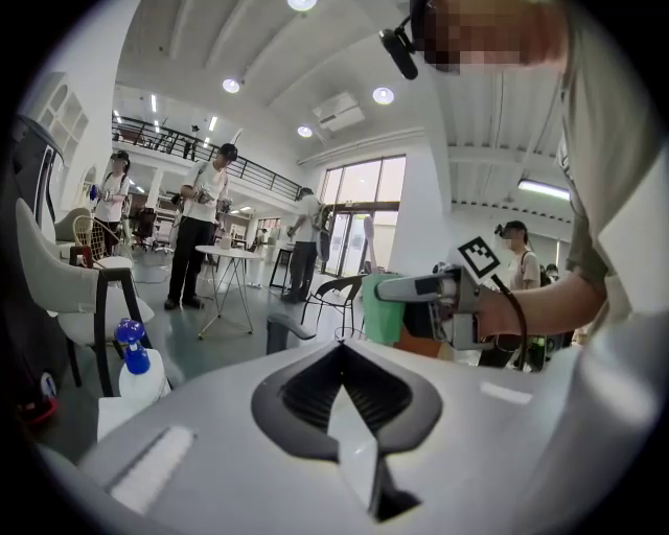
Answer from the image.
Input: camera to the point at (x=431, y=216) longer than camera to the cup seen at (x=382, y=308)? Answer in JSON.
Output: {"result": true}
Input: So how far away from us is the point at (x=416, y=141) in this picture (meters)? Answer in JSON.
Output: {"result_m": 3.481}
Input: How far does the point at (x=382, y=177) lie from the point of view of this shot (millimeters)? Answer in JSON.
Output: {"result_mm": 4359}
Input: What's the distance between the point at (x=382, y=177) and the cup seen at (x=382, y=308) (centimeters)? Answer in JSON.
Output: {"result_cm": 517.3}
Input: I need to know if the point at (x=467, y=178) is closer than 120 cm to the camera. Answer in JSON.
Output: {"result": false}
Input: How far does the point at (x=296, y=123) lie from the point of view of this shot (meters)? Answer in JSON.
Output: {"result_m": 4.441}
